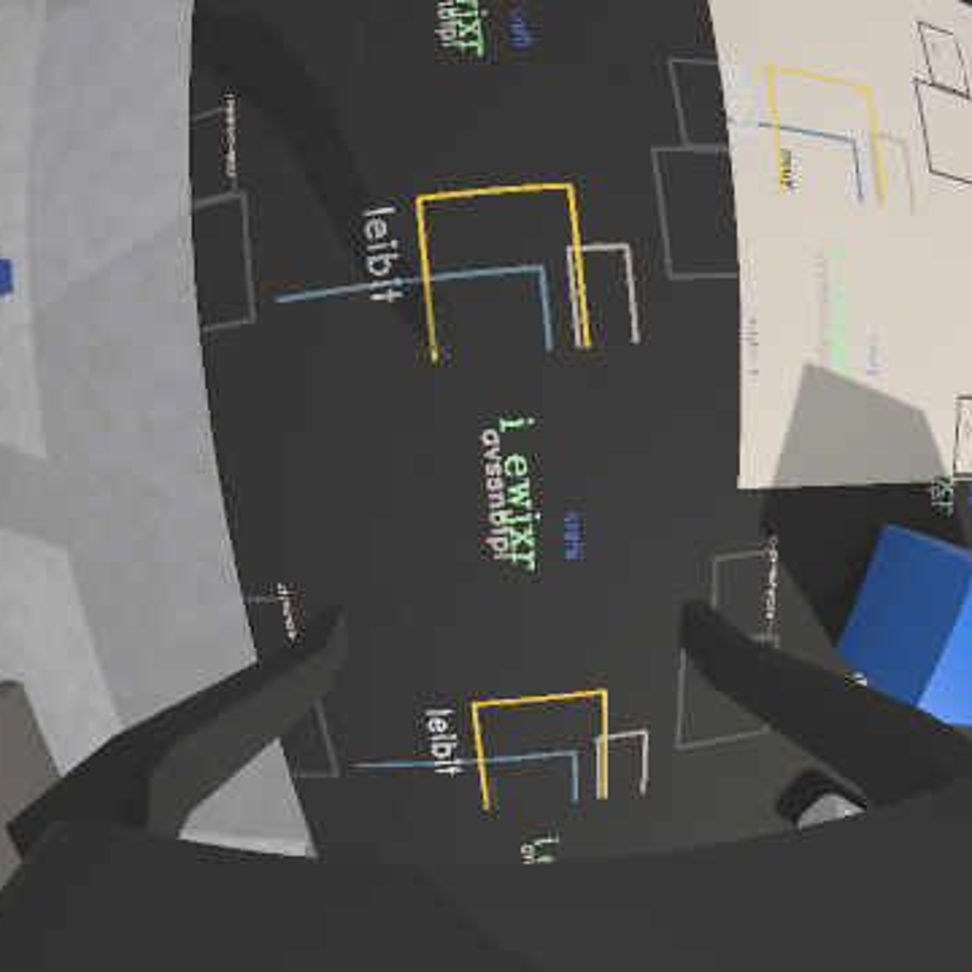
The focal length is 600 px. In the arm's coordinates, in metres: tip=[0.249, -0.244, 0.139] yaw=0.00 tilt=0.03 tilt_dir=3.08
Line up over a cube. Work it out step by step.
Cube: pixel (943, 627)
Going straight down, the gripper lands at: (507, 542)
Offset right in the image ≈ 0.134 m
Offset up in the image ≈ -0.016 m
Image right, in the arm's axes = (cos(yaw), sin(yaw)) = (cos(0.00), sin(0.00)) = (1.000, 0.000)
Image up, in the arm's axes = (-sin(yaw), cos(yaw)) = (0.000, 1.000)
Move = offset right × image right + offset up × image up = 0.134 × (1.000, 0.000) + (-0.016) × (0.000, 1.000) = (0.134, -0.016) m
New position = tip + move = (0.249, -0.244) + (0.134, -0.016) = (0.383, -0.260) m
Length of the move = √(0.134² + (-0.016)²) = 0.135 m
Lined up to begin with (within 0.02 m)? 0.135 ≥ 0.02, so no
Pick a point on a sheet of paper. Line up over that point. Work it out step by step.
Sheet of paper: pixel (938, 249)
Going straight down, the gripper lands at: (507, 542)
Offset right in the image ≈ 0.159 m
Offset up in the image ≈ 0.107 m
Image right, in the arm's axes = (cos(yaw), sin(yaw)) = (cos(0.00), sin(0.00)) = (1.000, 0.000)
Image up, in the arm's axes = (-sin(yaw), cos(yaw)) = (0.000, 1.000)
Move = offset right × image right + offset up × image up = 0.159 × (1.000, 0.000) + 0.107 × (0.000, 1.000) = (0.159, 0.107) m
New position = tip + move = (0.249, -0.244) + (0.159, 0.107) = (0.408, -0.137) m
Length of the move = √(0.159² + 0.107²) = 0.192 m
Lined up to begin with (within 0.02 m)? 0.192 ≥ 0.02, so no
